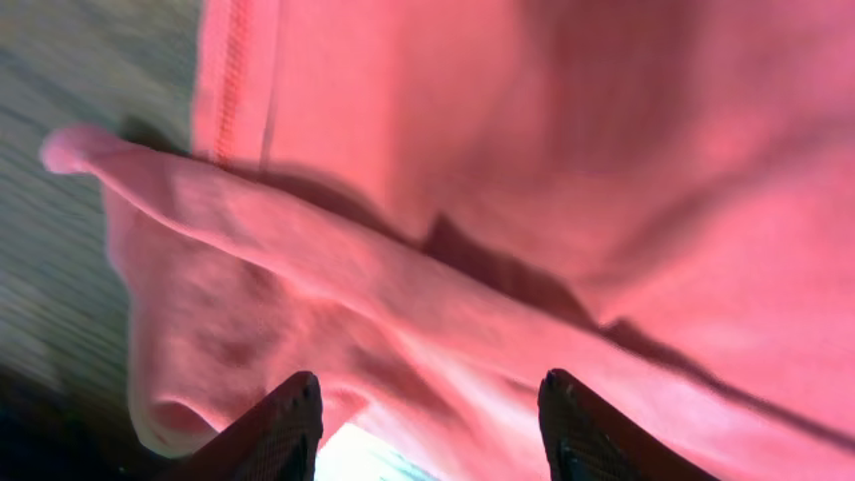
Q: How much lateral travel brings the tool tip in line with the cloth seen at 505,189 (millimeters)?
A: 30 right
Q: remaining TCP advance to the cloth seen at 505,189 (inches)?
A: 3.7
